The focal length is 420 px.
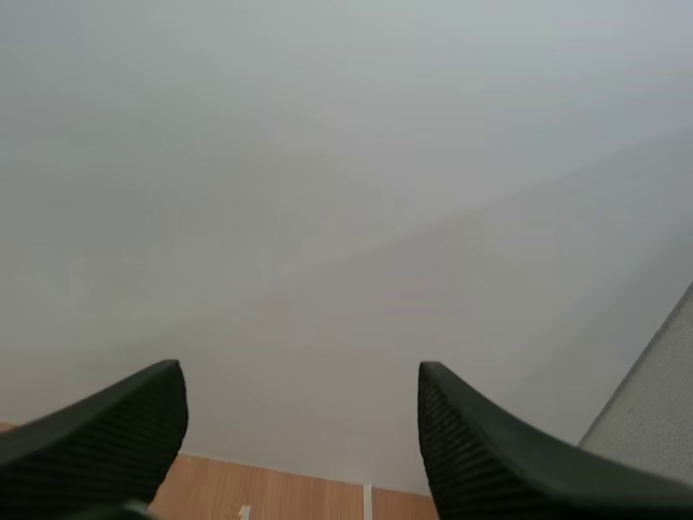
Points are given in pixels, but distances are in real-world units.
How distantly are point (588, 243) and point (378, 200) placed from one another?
0.224m

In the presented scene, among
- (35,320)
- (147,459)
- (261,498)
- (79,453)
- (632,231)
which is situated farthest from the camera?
(261,498)

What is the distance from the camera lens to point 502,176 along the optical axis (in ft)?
1.292

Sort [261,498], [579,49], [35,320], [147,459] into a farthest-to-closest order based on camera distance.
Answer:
[261,498] → [35,320] → [579,49] → [147,459]

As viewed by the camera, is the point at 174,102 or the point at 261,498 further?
the point at 261,498

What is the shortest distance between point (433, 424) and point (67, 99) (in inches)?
16.12

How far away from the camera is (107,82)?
351mm

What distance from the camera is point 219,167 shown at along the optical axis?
0.387 meters

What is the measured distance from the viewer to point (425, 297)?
1.499 ft

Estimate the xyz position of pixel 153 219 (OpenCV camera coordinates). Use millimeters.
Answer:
(-193, -44, 412)

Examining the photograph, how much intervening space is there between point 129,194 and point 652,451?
0.634m

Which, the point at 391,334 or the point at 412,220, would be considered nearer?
the point at 412,220

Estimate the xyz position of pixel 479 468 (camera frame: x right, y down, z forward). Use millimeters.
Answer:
(23, 36, 74)

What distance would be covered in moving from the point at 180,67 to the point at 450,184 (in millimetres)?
257

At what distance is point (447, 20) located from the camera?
33.2 centimetres

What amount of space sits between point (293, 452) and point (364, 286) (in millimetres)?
280

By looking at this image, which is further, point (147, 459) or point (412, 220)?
point (412, 220)

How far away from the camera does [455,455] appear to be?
0.085 m

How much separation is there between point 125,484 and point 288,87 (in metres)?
0.332

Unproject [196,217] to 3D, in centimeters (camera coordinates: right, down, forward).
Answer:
(-15.0, -4.6, 41.1)

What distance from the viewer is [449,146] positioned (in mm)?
380

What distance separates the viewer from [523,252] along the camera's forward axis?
0.433 metres

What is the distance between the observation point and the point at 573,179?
1.301 ft
